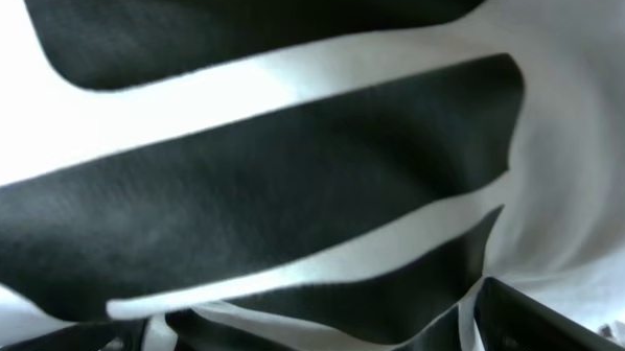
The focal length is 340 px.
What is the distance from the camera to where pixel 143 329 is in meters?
0.091

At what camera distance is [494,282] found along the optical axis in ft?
0.286

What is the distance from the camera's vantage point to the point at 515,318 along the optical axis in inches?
3.01

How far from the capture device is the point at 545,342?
6.8cm

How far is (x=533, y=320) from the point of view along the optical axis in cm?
7.1
